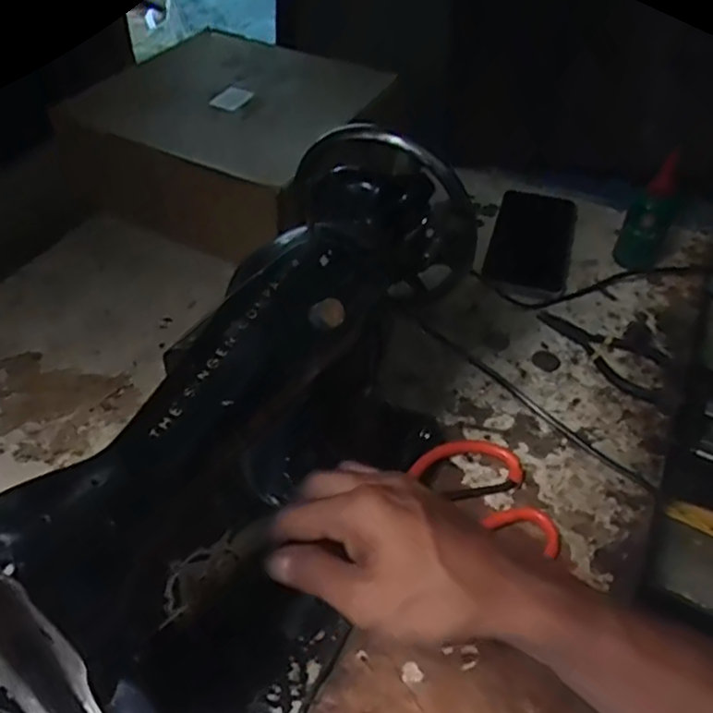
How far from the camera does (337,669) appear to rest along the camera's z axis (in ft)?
1.282

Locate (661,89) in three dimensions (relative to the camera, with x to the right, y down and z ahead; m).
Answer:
(0.250, -0.219, 0.550)

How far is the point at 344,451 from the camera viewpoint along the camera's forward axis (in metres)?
0.432

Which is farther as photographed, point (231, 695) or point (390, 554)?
point (231, 695)

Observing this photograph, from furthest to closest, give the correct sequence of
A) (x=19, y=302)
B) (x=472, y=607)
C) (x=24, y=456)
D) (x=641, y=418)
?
(x=19, y=302)
(x=641, y=418)
(x=24, y=456)
(x=472, y=607)

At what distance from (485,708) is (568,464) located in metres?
0.188

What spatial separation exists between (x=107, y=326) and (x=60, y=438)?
0.407 feet

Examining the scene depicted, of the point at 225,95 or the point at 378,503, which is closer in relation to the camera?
the point at 378,503

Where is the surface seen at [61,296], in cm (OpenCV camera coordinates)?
(-26.8, -5.5, 61.0)

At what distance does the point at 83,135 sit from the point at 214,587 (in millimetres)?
437

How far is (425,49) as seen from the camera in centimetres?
79.7

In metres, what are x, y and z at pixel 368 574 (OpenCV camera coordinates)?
(0.006, 0.107, 0.328)

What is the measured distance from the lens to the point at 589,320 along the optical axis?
602mm

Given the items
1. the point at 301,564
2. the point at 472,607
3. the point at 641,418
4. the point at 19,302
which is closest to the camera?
the point at 472,607

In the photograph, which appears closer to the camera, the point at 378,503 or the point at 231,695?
the point at 378,503

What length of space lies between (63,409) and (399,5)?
63.2 centimetres

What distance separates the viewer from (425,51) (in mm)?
798

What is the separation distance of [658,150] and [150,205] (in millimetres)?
470

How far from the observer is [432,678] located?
1.273 feet

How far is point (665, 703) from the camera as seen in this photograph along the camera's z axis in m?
0.310

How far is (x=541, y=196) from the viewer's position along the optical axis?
72.8cm

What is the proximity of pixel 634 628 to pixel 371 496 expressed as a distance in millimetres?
136

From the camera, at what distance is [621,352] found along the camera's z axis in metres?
0.577
